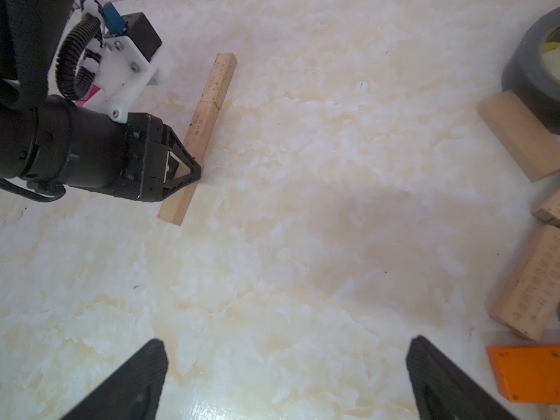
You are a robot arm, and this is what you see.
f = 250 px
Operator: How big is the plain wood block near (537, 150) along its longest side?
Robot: 7.7 cm
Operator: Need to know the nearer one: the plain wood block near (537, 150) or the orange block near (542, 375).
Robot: the orange block
